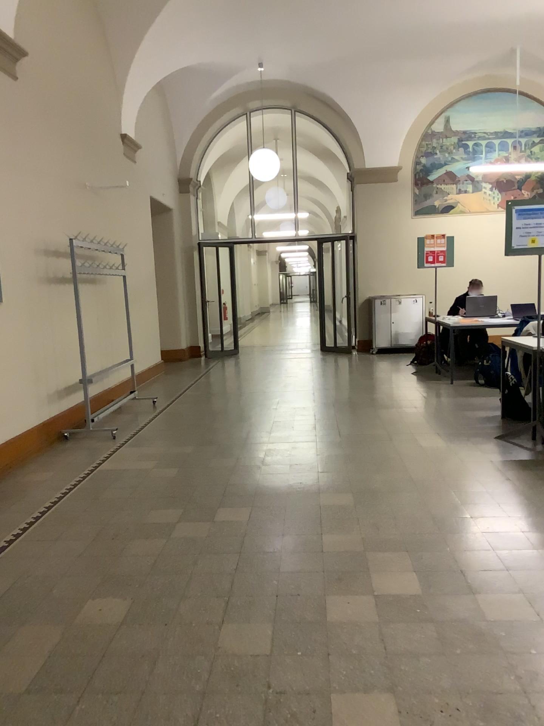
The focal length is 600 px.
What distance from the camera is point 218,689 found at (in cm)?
193

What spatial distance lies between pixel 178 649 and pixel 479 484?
2.23 metres

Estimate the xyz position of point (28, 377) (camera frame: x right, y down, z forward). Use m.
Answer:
(-1.95, 0.18, 4.83)

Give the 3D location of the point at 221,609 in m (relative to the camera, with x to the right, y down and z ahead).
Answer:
(-0.20, 1.01, 2.40)

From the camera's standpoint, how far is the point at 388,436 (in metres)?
4.82

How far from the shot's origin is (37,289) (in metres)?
4.96

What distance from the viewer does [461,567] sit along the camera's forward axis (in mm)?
2660

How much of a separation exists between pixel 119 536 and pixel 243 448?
166 centimetres

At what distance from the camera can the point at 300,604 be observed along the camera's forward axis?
7.91 ft

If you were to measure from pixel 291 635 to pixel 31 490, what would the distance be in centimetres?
241

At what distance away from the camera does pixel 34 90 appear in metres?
4.98

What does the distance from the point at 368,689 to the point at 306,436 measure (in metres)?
3.05

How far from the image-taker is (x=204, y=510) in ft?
11.4

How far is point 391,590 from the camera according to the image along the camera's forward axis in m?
2.49

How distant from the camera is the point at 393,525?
315 centimetres

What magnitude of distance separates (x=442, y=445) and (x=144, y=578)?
2.64 m

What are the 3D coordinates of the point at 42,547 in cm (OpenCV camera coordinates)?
(-116, 97, 305)

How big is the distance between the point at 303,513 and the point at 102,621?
4.36ft
